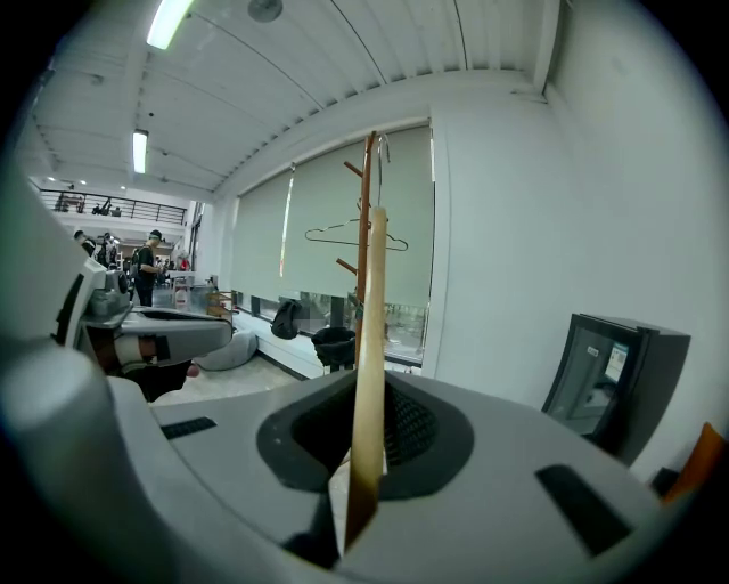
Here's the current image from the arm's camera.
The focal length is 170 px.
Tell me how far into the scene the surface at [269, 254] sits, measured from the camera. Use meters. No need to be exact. 2.14 m.
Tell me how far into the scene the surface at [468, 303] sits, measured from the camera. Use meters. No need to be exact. 0.92 m.
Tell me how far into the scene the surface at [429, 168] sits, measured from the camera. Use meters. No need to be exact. 1.19 m.
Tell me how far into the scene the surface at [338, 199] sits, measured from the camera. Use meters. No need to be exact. 1.58 m.
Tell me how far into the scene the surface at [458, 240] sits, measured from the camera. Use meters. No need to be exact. 0.95 m.
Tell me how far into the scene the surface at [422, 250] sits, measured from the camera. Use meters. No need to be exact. 1.24 m.
